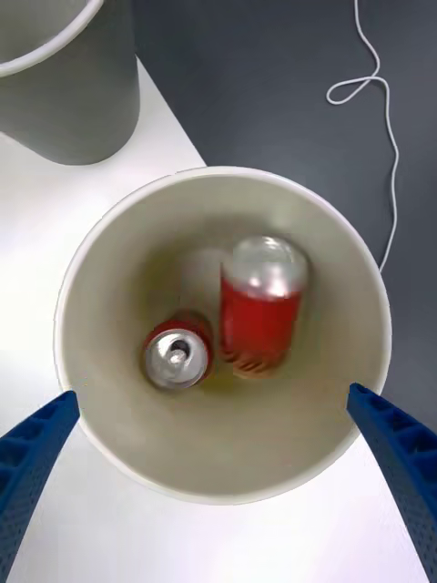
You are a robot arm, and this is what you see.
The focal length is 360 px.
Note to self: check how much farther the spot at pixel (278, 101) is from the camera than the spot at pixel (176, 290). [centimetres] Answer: Approximately 10.3 centimeters.
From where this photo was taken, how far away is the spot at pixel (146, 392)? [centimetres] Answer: Approximately 30.3 centimeters.
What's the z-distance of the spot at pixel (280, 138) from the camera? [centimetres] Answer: Approximately 50.4 centimeters.
